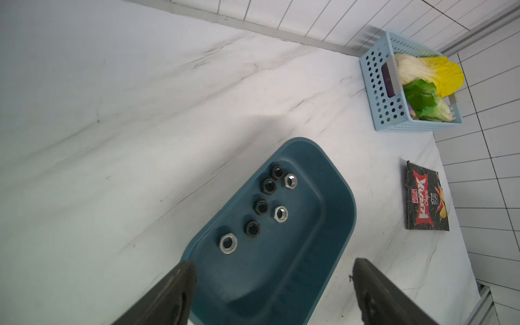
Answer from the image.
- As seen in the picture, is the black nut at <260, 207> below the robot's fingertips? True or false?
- False.
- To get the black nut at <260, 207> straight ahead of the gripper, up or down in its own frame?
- For pointing at the black nut at <260, 207>, the required vertical shift in gripper coordinates is down.
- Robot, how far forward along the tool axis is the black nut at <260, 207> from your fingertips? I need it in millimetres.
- That'd be 159 mm.
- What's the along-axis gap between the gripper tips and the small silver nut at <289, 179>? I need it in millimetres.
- 205 mm.
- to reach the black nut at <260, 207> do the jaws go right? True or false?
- False
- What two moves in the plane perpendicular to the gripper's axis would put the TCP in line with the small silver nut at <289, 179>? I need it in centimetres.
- It's 3.7 cm right and 7.6 cm down in the gripper's frame.
